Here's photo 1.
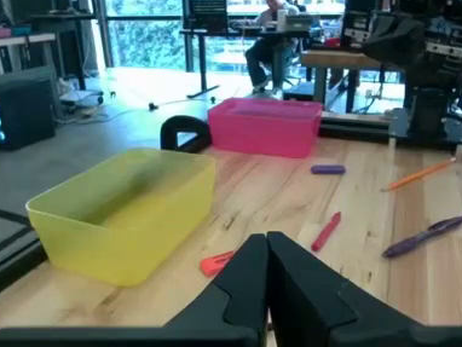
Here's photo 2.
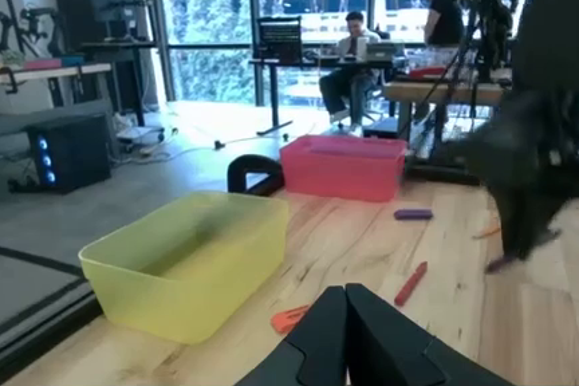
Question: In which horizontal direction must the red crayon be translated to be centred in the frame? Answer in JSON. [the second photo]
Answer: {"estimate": "left"}

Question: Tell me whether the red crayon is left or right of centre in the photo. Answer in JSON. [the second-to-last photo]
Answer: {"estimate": "right"}

